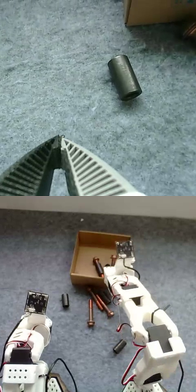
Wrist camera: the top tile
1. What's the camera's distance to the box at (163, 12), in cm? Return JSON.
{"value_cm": 17.3}
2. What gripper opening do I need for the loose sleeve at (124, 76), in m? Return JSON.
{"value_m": 0.018}
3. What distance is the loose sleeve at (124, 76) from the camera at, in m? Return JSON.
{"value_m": 0.163}
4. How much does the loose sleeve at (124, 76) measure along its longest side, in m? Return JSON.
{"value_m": 0.037}
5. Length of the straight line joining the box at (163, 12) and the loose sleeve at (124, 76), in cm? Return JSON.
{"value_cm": 6.7}
